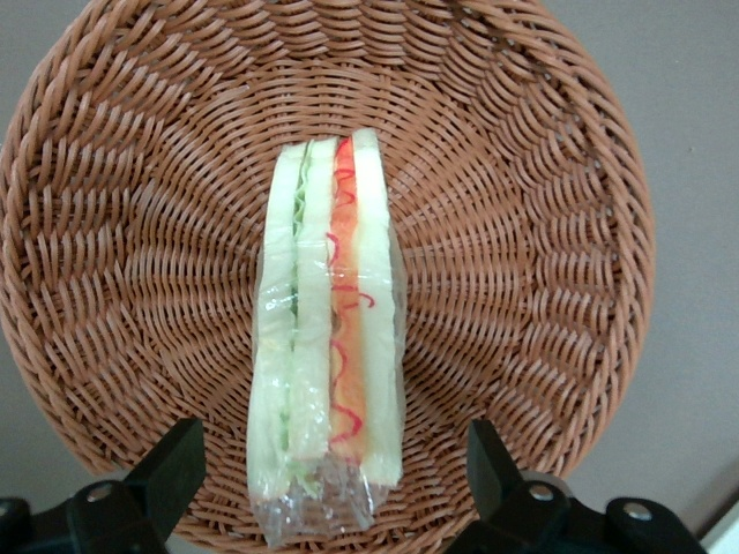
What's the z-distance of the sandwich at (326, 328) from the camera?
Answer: 151 mm.
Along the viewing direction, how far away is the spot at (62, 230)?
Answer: 214 mm.
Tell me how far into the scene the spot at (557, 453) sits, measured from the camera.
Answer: 207 mm.
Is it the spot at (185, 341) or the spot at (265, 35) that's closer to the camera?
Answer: The spot at (265, 35).
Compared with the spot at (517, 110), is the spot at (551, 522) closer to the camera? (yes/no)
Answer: Yes.
